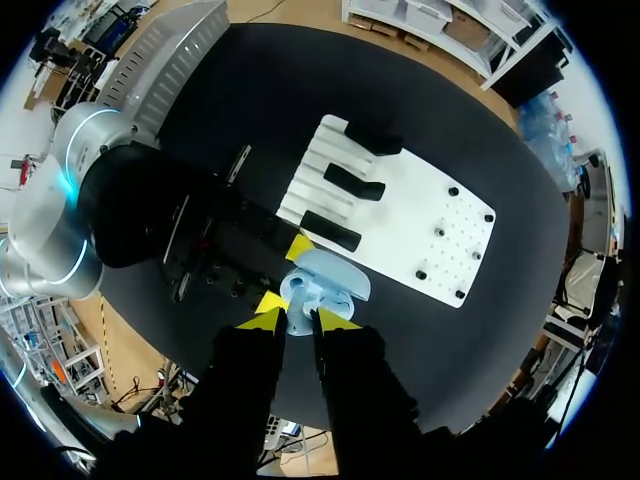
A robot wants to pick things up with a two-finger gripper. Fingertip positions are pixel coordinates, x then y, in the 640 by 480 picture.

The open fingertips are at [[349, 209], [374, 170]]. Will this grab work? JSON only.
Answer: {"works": true}

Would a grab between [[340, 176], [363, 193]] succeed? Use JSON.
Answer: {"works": false, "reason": "too_narrow"}

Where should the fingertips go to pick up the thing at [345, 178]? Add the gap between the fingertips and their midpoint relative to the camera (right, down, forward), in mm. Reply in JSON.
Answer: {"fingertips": [[320, 169], [382, 201]], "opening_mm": 82, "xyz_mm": [51, -56, 238]}

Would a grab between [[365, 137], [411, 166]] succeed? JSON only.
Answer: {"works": false, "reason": "finger_hits_object"}

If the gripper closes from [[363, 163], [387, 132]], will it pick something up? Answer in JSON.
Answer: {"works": true}

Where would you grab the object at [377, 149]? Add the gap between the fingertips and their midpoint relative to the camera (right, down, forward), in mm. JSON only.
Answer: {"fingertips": [[362, 160], [375, 129]], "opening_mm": 47, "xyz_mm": [76, -109, 236]}

